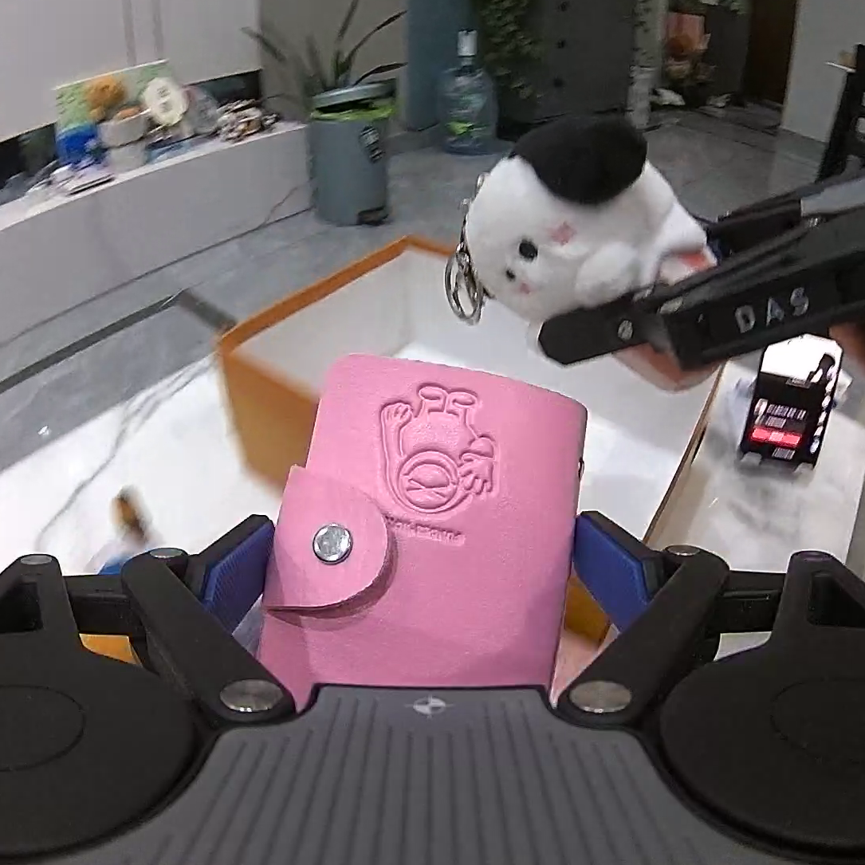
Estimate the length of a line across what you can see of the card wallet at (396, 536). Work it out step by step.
True span ≈ 6.2 cm
Opposite edges: (279, 518), (571, 563)
Span in the image = √((571 - 279)² + (563 - 518)²) = 295 px
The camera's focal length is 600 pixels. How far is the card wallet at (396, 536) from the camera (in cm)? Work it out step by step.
Distance = focal length · true span / span in the image = 600 · 6.2 / 295 = 12.6 cm
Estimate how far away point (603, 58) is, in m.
2.817
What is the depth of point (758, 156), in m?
2.961
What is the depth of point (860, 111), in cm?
182.7
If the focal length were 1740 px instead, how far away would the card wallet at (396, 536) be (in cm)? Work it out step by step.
Distance = focal length · true span / span in the image = 1740 · 6.2 / 295 = 36.6 cm
